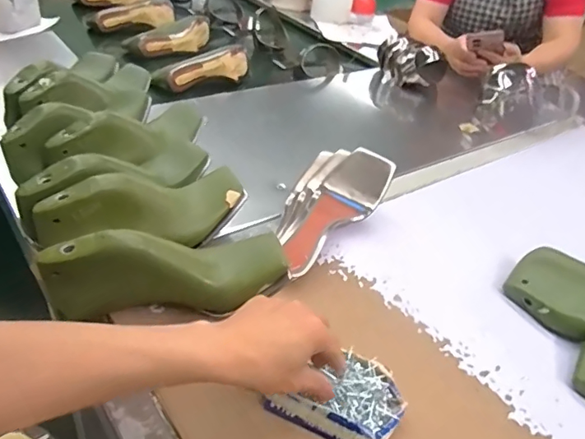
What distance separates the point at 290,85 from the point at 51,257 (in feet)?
2.583

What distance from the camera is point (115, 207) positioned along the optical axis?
0.537 metres

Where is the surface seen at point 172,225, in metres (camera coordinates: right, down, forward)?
(-0.142, 0.007, 0.580)

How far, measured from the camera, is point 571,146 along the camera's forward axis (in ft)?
3.350

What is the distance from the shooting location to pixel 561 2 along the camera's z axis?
1.387 metres

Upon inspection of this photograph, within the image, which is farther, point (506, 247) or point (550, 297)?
point (506, 247)

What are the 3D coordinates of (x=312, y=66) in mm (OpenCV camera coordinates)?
(53, -417, 1343)

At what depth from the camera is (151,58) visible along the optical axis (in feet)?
3.899

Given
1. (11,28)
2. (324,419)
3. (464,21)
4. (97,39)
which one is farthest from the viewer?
(464,21)

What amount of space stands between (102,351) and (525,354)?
0.461 metres

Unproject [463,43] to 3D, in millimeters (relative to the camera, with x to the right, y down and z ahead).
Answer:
(424, -438, 1231)

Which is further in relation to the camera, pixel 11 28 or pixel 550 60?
pixel 550 60

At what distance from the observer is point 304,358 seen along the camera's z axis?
0.393m

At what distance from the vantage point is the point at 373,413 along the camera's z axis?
1.454ft

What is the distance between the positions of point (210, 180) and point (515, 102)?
0.733 metres

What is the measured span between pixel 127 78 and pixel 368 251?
1.772 feet

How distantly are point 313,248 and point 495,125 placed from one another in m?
0.654

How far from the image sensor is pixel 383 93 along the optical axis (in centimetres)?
123.0

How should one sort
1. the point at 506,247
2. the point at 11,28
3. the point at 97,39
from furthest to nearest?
the point at 97,39 → the point at 11,28 → the point at 506,247

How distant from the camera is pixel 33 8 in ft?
3.621

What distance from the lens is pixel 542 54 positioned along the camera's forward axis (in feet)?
4.522

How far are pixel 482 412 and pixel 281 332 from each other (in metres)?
0.245
